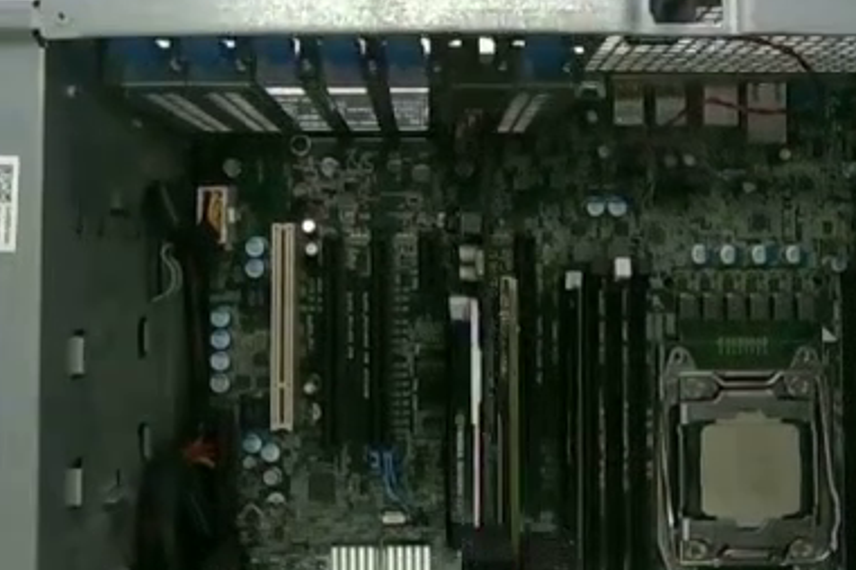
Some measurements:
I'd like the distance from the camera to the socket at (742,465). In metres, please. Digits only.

0.378

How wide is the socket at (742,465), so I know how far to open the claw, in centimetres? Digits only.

7.5

